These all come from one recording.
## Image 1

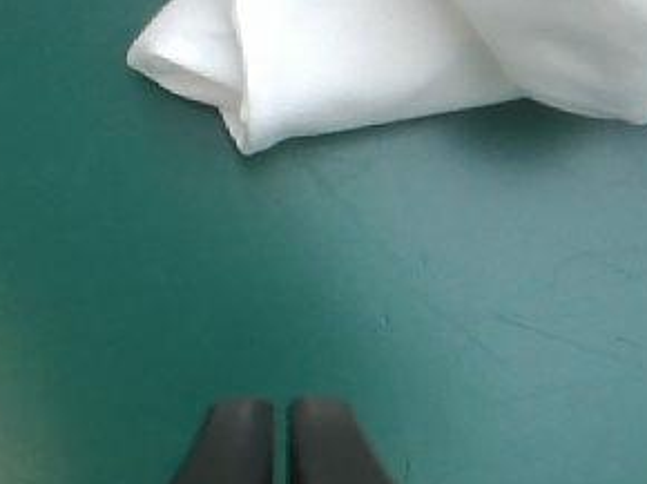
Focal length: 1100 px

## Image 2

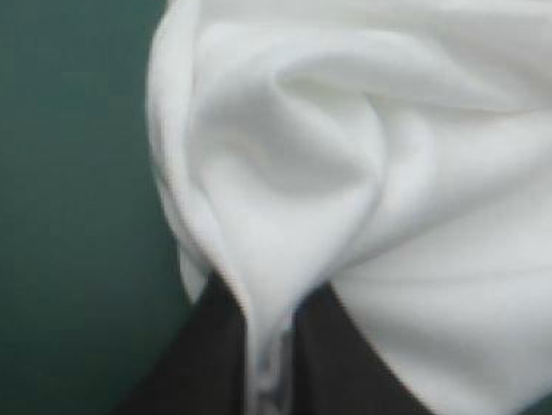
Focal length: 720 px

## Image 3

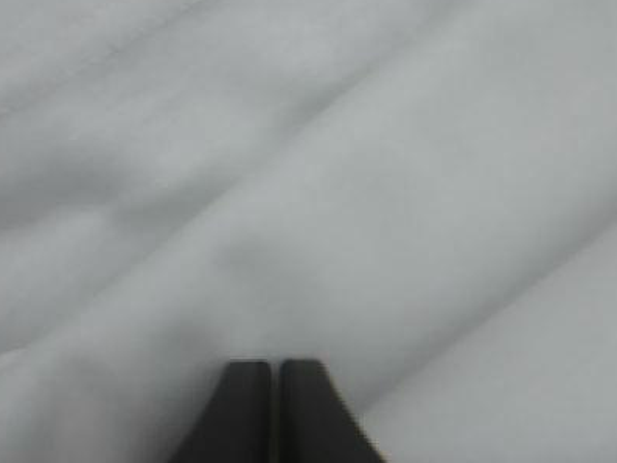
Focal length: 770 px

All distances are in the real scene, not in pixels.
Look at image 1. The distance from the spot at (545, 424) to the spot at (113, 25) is 17.2 centimeters.
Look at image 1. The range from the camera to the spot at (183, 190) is 32.4 centimeters.
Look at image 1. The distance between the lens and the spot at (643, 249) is 32.4 centimeters.
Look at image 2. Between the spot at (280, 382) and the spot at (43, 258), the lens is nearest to the spot at (280, 382).
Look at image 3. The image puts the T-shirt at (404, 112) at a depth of 13.7 centimeters.
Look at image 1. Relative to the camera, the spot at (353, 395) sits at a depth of 32.2 centimeters.
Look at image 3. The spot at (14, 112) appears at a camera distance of 12.9 centimeters.
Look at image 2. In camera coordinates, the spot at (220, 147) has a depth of 14.0 centimeters.
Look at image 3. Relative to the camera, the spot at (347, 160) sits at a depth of 13.4 centimeters.
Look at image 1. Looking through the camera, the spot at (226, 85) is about 31.0 centimeters away.
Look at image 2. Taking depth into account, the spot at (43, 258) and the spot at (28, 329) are 1.7 centimeters apart.
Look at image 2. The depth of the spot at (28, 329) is 17.9 centimeters.
